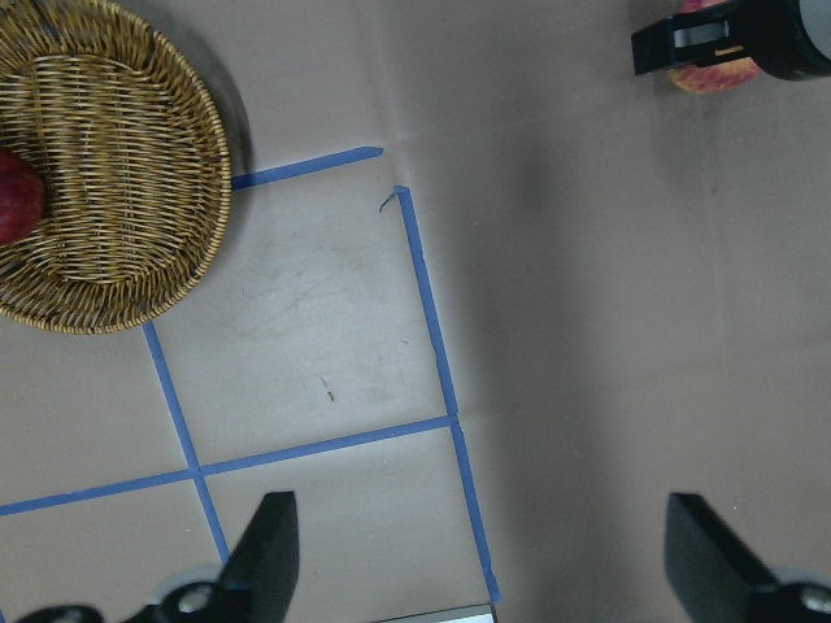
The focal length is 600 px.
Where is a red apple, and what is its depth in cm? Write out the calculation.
Pixel: (21, 184)
Edges: (22, 160), (22, 238)
Size in pixels = 238 − 160 = 78 px
Real size ≈ 5.8 cm
Depth = focal length × real size ÷ size in pixels = 600 × 5.8 ÷ 78 = 44.6 cm
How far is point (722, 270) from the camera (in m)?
0.49
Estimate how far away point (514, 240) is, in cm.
48.7
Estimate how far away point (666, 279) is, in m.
0.49
